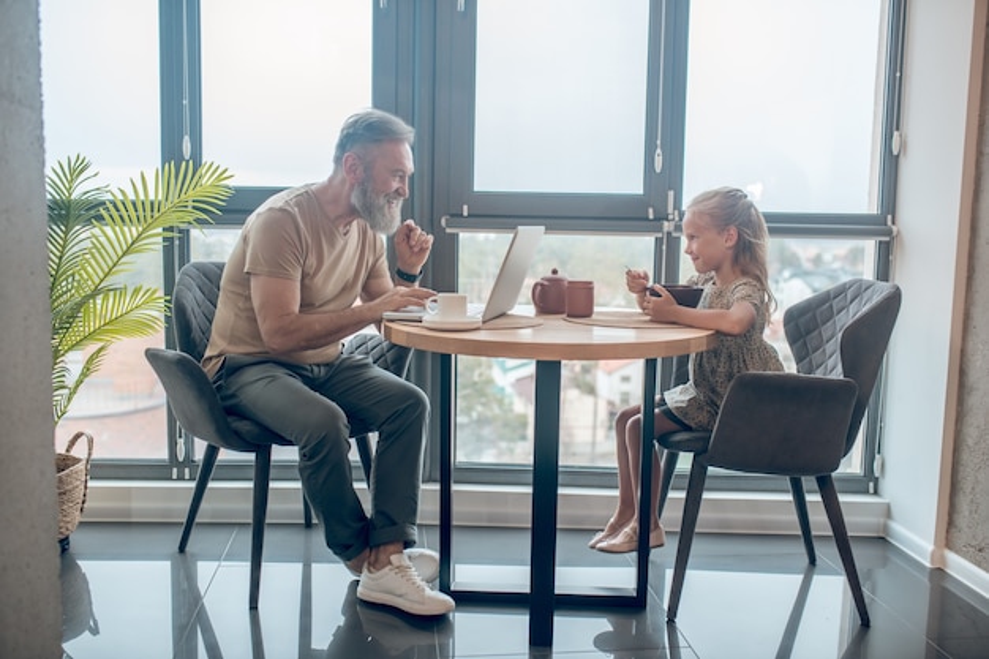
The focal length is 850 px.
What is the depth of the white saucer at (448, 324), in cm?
195.2
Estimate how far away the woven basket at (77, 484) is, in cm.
257.4
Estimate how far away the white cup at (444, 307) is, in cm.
202.0
